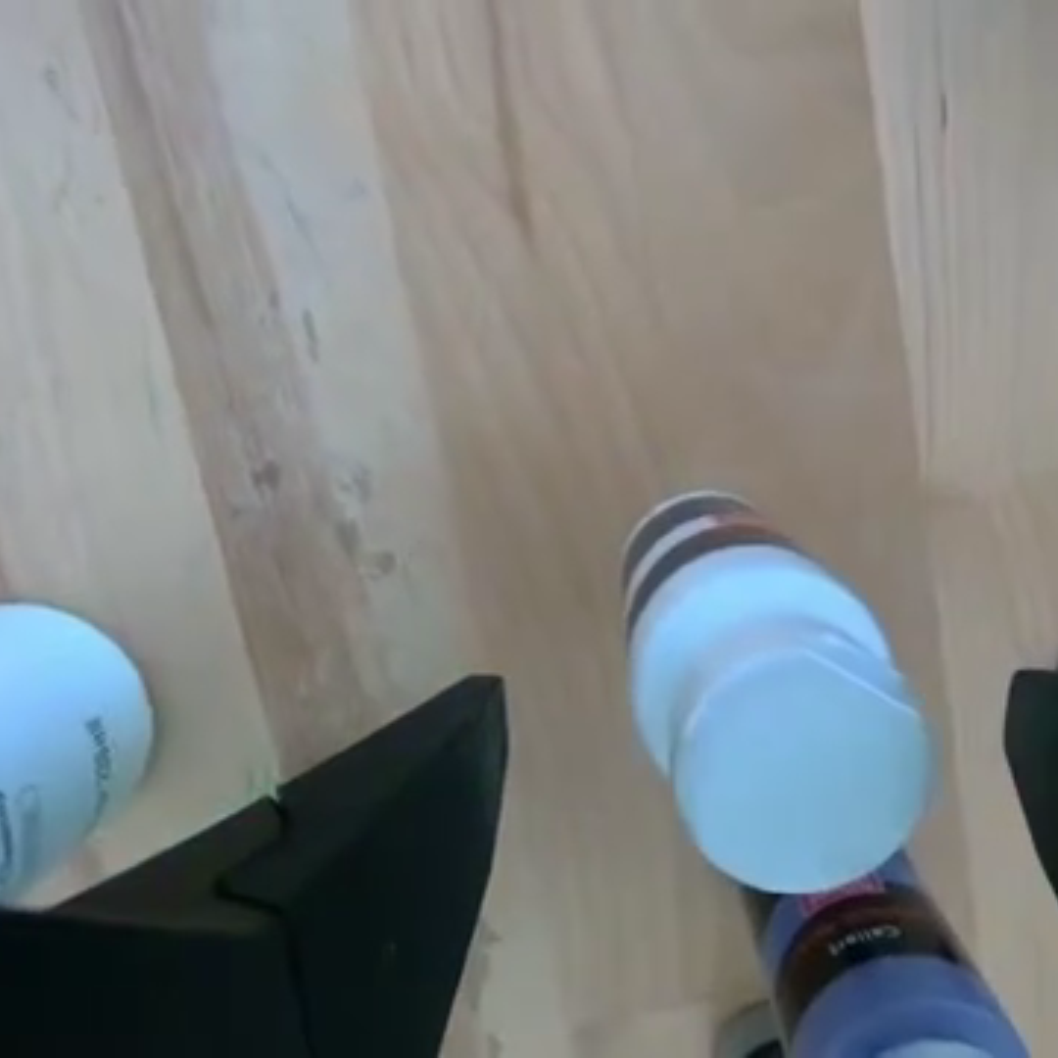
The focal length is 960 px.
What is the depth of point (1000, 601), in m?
0.199
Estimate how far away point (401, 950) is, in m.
0.076
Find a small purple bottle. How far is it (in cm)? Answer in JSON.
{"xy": [880, 988], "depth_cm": 13.7}
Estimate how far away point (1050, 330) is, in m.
0.190
